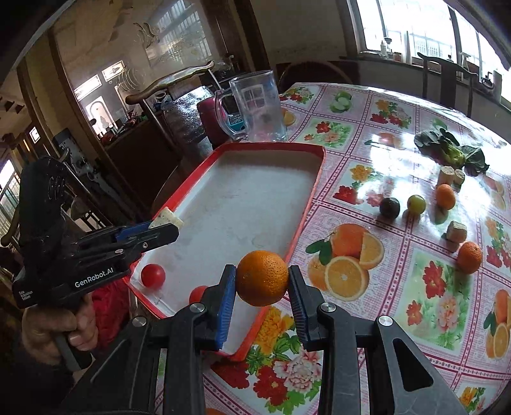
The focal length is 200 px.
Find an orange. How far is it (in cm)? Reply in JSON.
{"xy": [261, 273], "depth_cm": 10.4}
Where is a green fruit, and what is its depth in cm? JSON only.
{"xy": [415, 203], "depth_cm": 18.1}
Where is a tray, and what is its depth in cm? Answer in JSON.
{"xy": [247, 199], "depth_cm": 27.9}
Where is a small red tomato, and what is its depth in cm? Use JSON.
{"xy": [153, 274], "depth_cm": 20.4}
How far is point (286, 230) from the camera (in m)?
0.228
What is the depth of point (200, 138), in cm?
71.0
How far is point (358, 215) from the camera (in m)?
0.218
